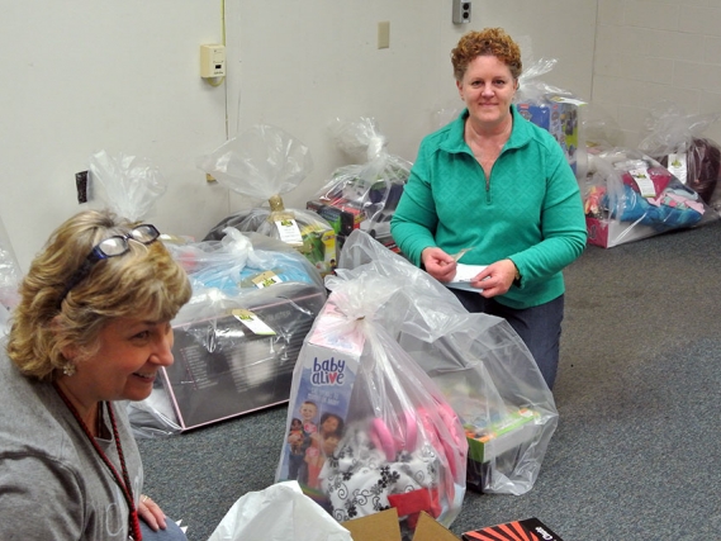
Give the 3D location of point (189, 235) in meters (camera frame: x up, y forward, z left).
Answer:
(0.13, 3.39, 0.61)

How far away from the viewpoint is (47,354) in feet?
4.07

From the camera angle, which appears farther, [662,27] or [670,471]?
[662,27]

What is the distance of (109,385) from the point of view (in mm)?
1315

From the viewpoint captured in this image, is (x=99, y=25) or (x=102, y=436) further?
(x=99, y=25)

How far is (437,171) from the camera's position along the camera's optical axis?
2527 mm

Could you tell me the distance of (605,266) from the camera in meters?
3.76

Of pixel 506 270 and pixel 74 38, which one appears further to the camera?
pixel 74 38

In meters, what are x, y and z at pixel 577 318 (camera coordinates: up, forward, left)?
(-0.17, 3.27, -0.76)

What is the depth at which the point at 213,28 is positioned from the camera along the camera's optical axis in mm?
3190

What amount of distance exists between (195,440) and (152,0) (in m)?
1.43

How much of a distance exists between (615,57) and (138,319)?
13.4 ft

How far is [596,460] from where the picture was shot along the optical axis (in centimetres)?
238

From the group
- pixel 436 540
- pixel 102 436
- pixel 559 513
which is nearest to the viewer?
pixel 102 436

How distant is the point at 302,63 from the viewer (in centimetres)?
350

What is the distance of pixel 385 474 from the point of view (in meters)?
1.99

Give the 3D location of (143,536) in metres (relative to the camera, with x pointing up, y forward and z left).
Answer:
(-0.47, 1.67, 0.38)

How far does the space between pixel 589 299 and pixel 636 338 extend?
0.37 meters

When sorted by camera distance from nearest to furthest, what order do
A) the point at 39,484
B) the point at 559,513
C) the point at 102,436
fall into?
the point at 39,484, the point at 102,436, the point at 559,513

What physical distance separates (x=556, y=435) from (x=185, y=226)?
1552mm

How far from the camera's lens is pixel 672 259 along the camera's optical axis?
381cm

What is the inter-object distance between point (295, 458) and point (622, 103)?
3417 millimetres

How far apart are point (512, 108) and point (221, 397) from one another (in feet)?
3.64
